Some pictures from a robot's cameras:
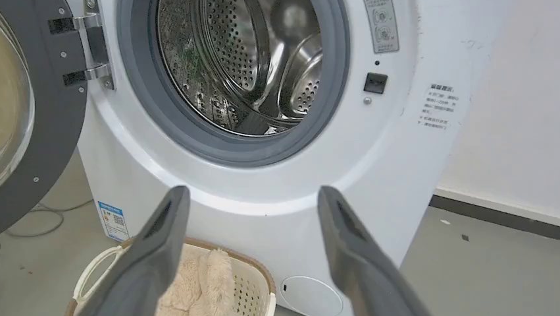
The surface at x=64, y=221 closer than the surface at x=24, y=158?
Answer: No.
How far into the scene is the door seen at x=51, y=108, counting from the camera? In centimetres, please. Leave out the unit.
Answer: 44.0
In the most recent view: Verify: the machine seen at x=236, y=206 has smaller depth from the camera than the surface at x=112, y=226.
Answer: Yes.
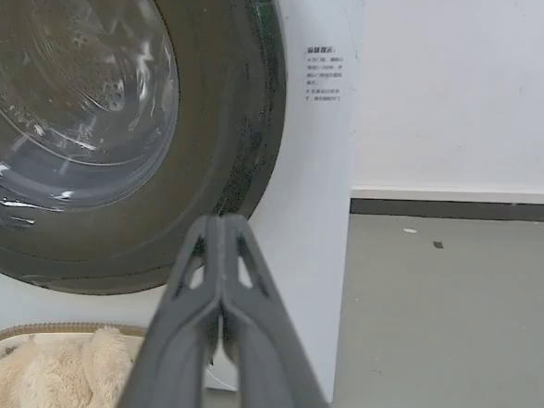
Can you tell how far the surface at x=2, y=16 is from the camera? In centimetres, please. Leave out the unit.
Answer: 44.1
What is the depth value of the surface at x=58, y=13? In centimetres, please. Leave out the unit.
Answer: 43.4
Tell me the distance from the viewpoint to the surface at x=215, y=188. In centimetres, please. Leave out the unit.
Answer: 42.4
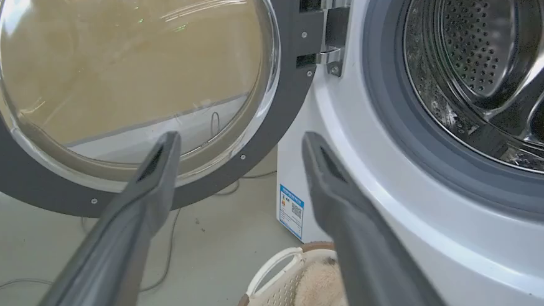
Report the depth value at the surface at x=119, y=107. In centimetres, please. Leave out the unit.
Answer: 32.7
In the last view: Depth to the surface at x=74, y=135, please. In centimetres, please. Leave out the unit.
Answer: 32.0
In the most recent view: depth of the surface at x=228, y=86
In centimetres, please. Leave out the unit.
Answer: 37.4
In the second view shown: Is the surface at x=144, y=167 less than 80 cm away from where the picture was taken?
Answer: Yes.
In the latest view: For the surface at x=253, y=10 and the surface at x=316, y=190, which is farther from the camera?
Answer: surface at x=253, y=10
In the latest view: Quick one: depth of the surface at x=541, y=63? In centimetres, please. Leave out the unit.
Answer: 57.9
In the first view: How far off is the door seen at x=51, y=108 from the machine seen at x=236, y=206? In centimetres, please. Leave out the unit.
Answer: 31.7
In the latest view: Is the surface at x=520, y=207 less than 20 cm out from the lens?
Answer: No.
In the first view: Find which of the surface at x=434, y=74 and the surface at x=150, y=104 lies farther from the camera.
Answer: surface at x=150, y=104
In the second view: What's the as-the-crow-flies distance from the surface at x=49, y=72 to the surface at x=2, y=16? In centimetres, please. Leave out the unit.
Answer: 7.2
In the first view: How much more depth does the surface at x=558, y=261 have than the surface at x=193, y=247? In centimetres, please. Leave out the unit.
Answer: 26.4
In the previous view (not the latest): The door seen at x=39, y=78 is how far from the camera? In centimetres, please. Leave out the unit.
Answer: 47.9
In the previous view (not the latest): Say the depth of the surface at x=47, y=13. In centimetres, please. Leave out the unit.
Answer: 43.7
